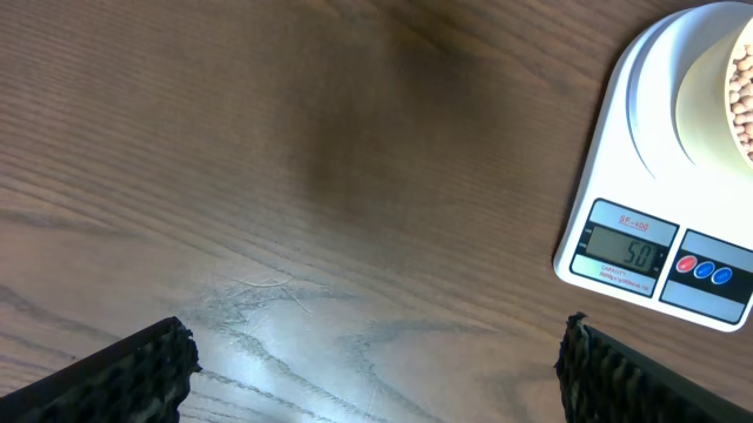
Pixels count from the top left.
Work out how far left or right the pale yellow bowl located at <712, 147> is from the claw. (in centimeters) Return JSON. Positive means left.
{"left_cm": -20.3}
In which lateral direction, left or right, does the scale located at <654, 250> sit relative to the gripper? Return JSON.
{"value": "right"}
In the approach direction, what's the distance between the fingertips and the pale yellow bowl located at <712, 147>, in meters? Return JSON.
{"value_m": 0.154}
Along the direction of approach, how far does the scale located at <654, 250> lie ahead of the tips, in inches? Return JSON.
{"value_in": 6.2}
